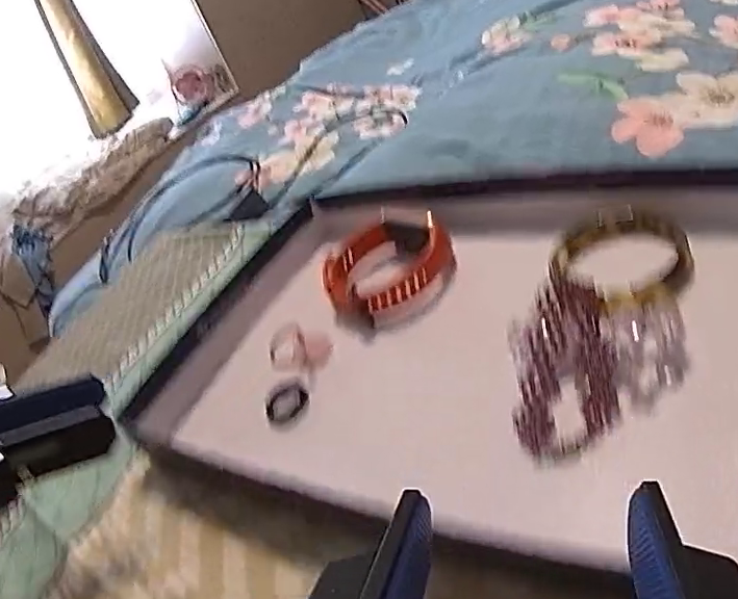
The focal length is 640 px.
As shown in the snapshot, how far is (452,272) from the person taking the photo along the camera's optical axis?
0.313m

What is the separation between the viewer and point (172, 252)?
0.534 meters

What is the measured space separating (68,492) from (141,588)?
0.113 m

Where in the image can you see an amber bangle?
(620, 253)

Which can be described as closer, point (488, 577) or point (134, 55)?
point (488, 577)

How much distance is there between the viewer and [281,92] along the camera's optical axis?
121.7 cm

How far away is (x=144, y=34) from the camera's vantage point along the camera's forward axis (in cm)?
249.3

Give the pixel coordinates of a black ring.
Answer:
[288, 402]

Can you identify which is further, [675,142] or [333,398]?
[675,142]

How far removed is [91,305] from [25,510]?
0.234m

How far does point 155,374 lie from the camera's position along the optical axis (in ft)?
1.044

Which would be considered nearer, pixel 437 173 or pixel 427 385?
pixel 427 385

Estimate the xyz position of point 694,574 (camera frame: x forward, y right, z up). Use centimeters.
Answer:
(7.8, 4.6, -4.0)

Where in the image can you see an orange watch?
(389, 276)

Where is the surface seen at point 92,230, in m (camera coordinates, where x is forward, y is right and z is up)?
(2.109, -0.991, 0.252)

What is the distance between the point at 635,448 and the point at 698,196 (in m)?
0.126

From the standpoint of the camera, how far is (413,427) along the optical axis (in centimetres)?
24.5

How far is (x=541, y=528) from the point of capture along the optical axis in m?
0.184

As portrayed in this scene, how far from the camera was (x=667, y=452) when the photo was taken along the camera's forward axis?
0.182m

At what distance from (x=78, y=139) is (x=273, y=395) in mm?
2548
